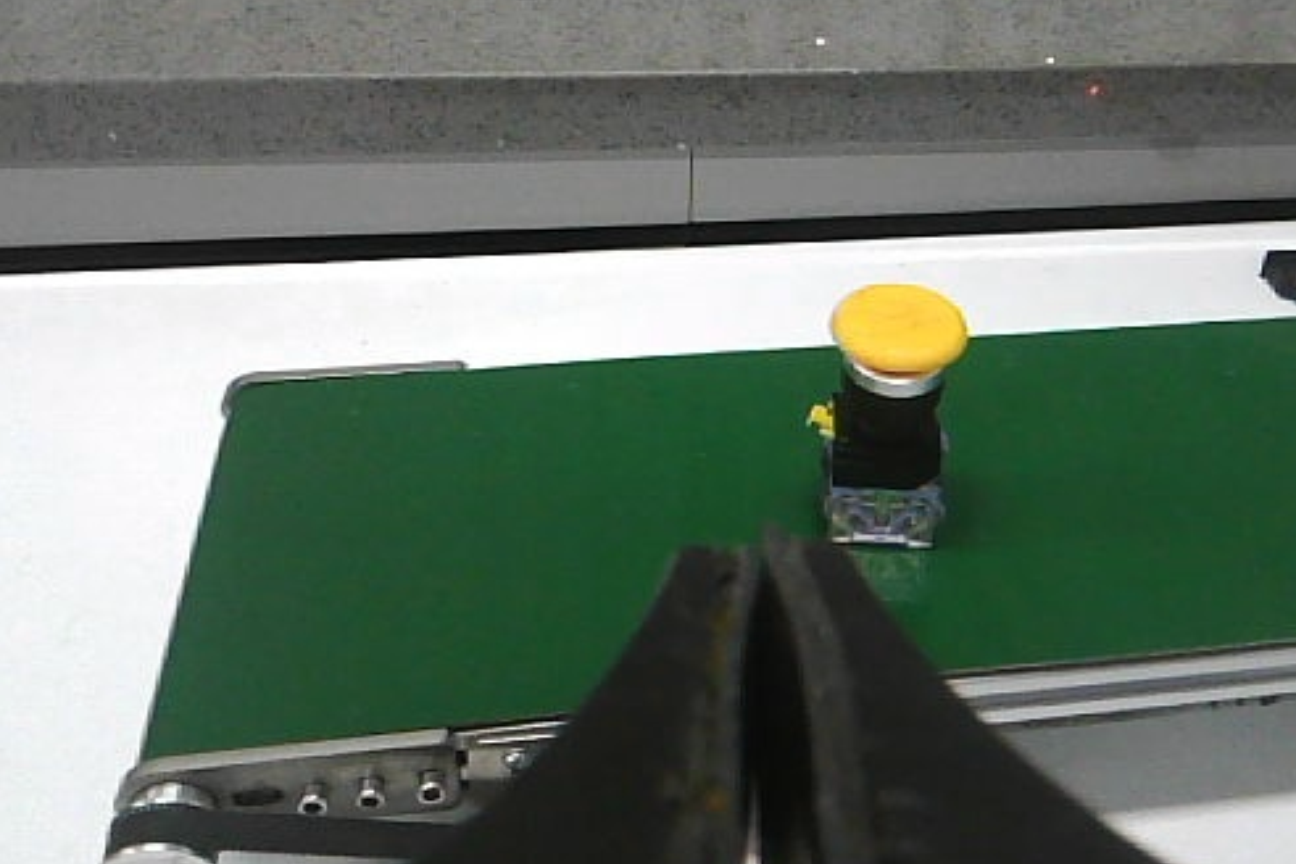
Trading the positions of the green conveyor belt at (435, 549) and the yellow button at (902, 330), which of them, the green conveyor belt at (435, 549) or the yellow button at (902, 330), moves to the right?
the green conveyor belt
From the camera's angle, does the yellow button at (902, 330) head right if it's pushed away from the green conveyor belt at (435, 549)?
yes
